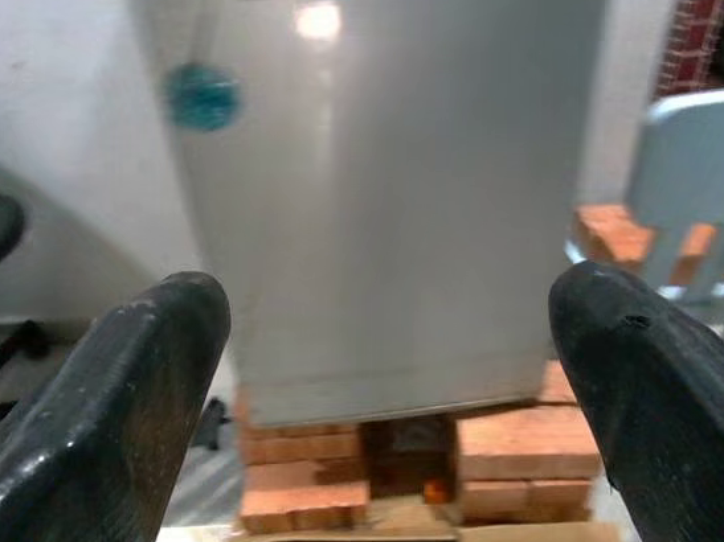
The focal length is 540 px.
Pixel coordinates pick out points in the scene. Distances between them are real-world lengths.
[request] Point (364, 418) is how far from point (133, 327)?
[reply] Around 75.6cm
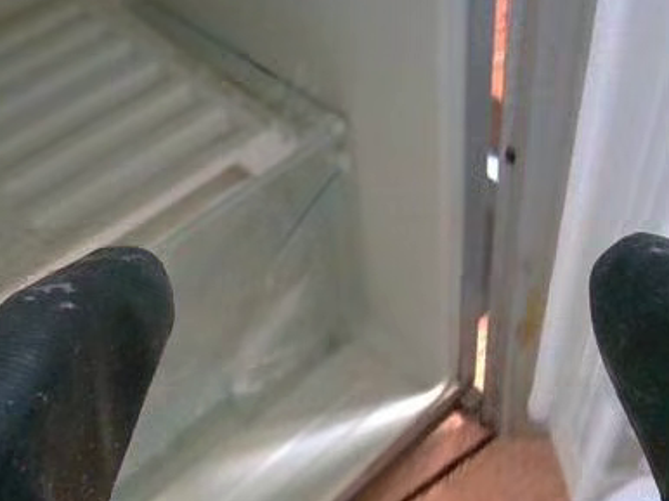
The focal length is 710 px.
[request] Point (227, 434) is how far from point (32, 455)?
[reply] Around 49.9cm
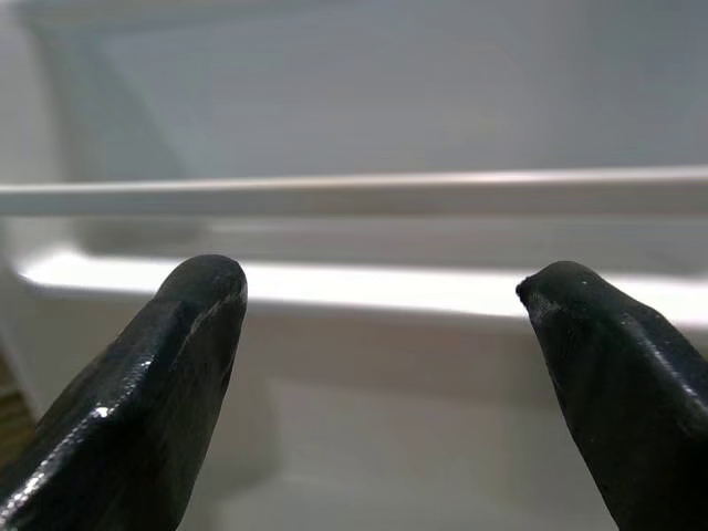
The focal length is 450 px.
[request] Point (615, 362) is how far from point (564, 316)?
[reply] Around 1.5cm
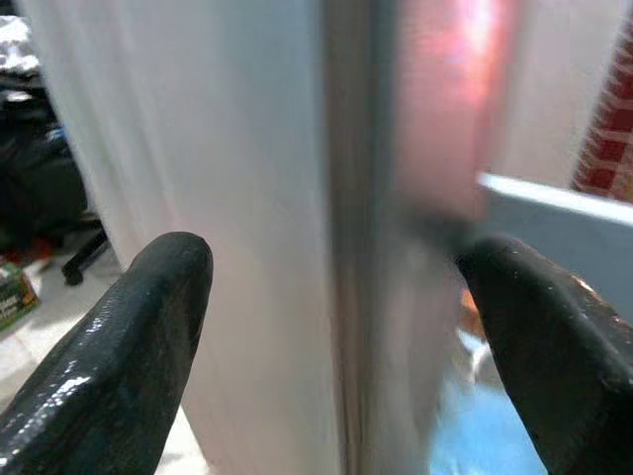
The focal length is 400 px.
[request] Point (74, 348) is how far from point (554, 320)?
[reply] Around 7.6cm
